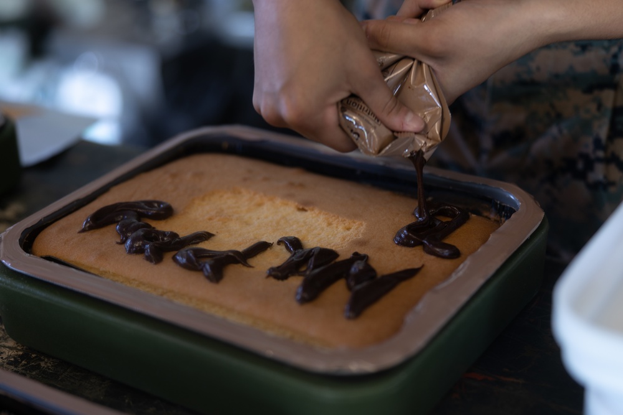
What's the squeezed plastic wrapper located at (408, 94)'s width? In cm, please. 7.1 centimeters
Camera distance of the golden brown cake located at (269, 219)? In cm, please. 71.6 centimeters
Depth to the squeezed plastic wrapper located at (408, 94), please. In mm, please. 685 millimeters
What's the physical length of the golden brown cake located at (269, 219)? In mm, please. 298 millimeters
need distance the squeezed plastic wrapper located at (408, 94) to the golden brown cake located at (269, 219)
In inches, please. 5.3 inches
